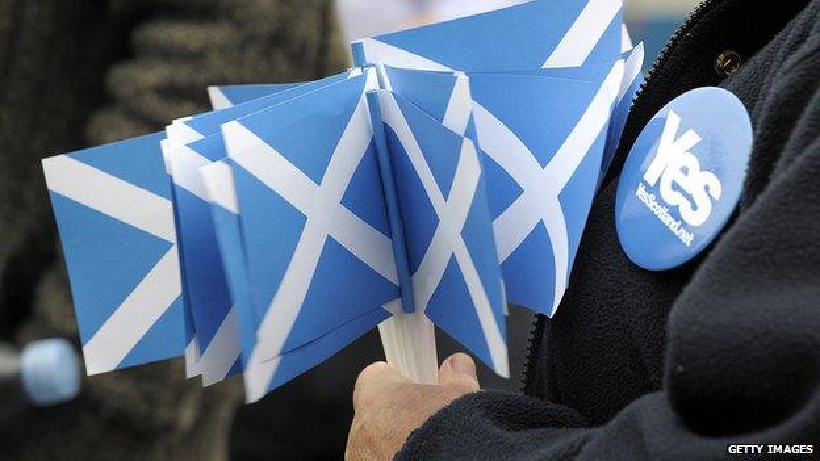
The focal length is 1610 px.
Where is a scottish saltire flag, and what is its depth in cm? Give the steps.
Pixel: (312, 225)
Opposite edges: (280, 382), (317, 91)
Apparent span = sqrt((317 - 280)^2 + (382 - 91)^2) = 293 px
Real span ≈ 11.4 cm
Depth = focal length * real span / apparent span = 1610 * 11.4 / 293 = 62.6 cm
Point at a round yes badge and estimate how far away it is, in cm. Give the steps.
Pixel: (682, 177)
Opposite edges: (640, 265), (726, 91)
Apparent span = sqrt((726 - 640)^2 + (265 - 91)^2) = 194 px
Real span ≈ 7.3 cm
Depth = focal length * real span / apparent span = 1610 * 7.3 / 194 = 60.6 cm
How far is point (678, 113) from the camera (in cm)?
62.5
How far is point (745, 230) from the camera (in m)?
0.52
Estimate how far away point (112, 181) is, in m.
0.68
